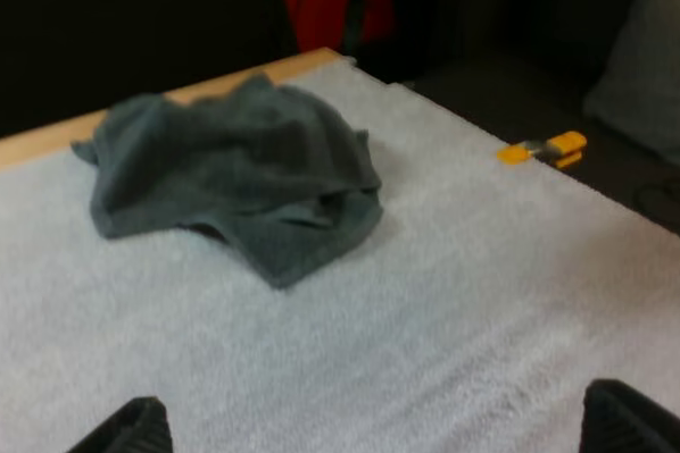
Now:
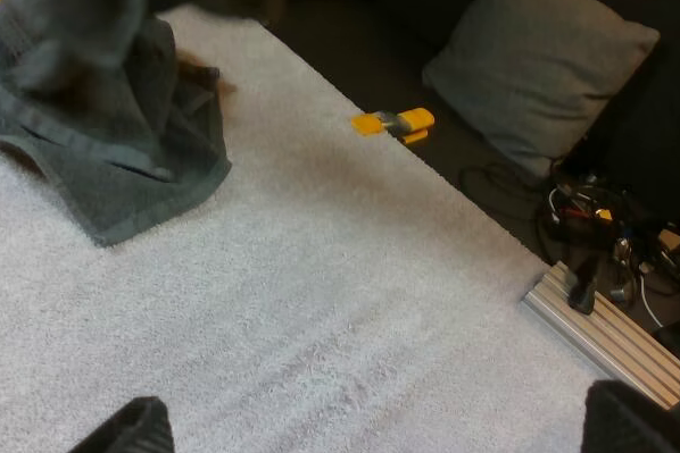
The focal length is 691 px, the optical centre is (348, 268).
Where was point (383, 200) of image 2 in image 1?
[535, 221]
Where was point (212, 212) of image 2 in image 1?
[368, 252]
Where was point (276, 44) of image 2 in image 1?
[420, 101]
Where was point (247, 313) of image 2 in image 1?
[406, 335]
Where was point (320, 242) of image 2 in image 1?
[472, 266]
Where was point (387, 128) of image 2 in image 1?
[534, 155]
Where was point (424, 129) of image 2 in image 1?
[577, 151]
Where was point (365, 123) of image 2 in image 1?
[511, 154]
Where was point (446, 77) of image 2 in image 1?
[608, 104]
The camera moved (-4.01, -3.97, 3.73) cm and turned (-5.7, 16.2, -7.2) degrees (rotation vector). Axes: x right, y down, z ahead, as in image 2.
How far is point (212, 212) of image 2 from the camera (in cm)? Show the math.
In image 1: (368, 252)
Lens distortion: small
With the camera's turn undone = (368, 252) rotated by (5.7, -16.2, 7.2) degrees = (175, 171)
Parallax in y = 171 - 212 = -41 px
Pixels from centre = 171 - 268 = -97 px
Depth = (focal length · move down - pixels from centre · move ahead) / parallax = (691 · (-3.97) - (-97) · 3.73) / (-41) = (-2743.27 - (-361.81)) / (-41) = -2381.46 / (-41) = 58.1 cm
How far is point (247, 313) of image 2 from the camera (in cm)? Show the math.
In image 1: (406, 335)
Lens distortion: small
With the camera's turn undone = (406, 335) rotated by (5.7, -16.2, 7.2) degrees = (205, 261)
Parallax in y = 261 - 313 = -52 px
Pixels from centre = 261 - 268 = -7 px
Depth = (focal length · move down - pixels from centre · move ahead) / parallax = (691 · (-3.97) - (-7) · 3.73) / (-52) = (-2743.27 - (-26.11)) / (-52) = -2717.16 / (-52) = 52.3 cm
